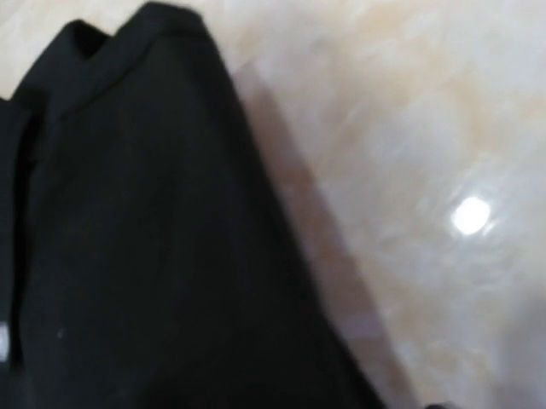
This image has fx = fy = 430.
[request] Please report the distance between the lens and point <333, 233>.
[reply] Around 124 mm.
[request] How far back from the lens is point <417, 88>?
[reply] 118 mm or so.
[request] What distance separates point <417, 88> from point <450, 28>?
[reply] Approximately 21 mm.
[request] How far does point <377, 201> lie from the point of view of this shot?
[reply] I'd say 119 mm.
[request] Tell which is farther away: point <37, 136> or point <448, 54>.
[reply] Point <37, 136>, by depth.
